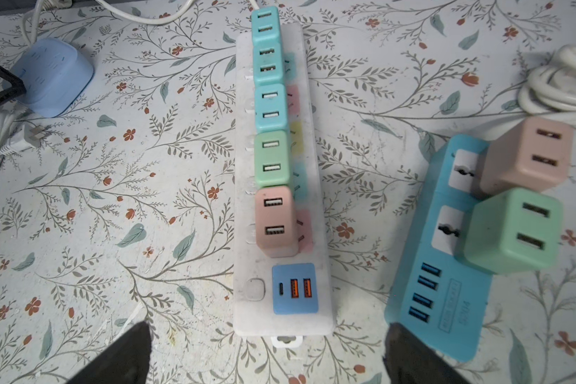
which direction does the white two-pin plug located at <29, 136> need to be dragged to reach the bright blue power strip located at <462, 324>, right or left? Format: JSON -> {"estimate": "right"}
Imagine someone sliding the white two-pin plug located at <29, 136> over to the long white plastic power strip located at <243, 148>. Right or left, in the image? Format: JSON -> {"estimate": "right"}
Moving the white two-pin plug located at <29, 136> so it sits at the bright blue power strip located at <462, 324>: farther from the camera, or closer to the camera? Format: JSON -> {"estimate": "closer"}
